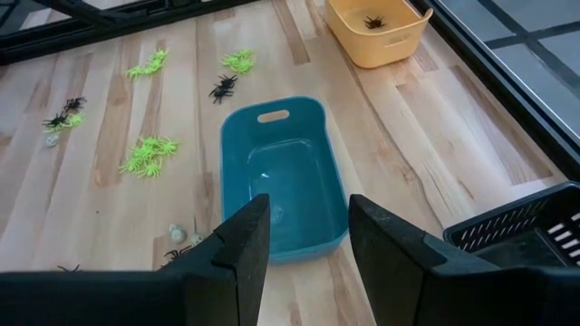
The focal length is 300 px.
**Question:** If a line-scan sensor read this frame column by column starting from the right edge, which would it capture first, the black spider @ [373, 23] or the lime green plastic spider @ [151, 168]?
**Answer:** the black spider

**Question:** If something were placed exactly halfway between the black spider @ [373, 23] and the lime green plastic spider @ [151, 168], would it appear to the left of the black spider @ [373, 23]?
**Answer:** yes

